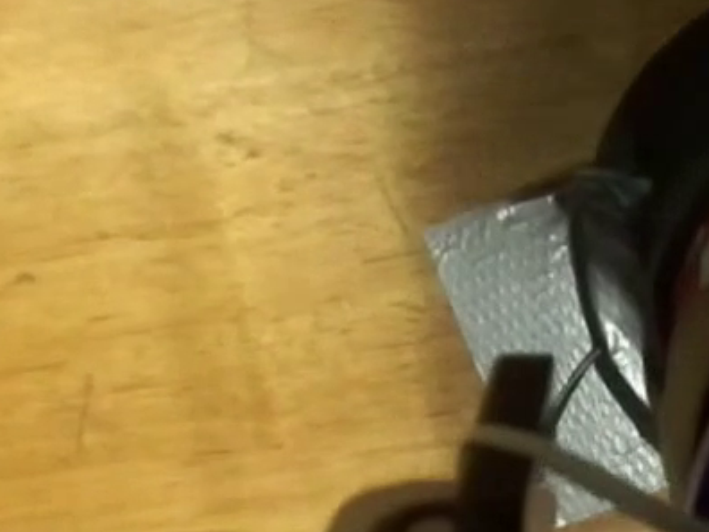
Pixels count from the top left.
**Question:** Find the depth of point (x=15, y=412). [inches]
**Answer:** Around 11.7 in

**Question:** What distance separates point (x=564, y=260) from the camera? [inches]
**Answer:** Around 10.2 in

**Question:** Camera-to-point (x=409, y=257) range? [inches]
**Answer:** Around 10.6 in

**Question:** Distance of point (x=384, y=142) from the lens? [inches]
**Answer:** Around 10.3 in

